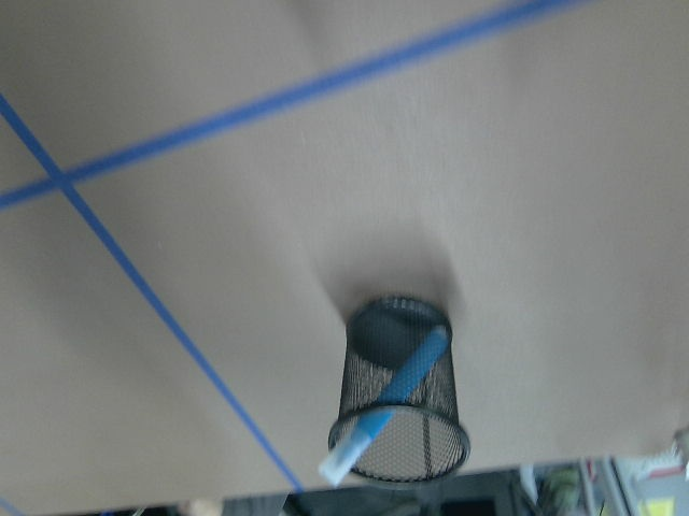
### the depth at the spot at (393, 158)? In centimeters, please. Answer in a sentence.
Measured from the camera, the spot at (393, 158) is 30.5 centimeters away.

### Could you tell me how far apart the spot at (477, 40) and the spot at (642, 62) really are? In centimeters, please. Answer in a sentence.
Measured point to point, the spot at (477, 40) and the spot at (642, 62) are 8.9 centimeters apart.

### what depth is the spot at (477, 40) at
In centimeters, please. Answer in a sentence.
From the viewpoint of this photo, the spot at (477, 40) is 26.6 centimeters away.

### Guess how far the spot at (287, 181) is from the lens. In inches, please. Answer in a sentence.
Seen from the camera, the spot at (287, 181) lies at a depth of 12.6 inches.

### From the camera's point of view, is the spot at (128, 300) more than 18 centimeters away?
yes

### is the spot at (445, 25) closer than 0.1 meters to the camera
no

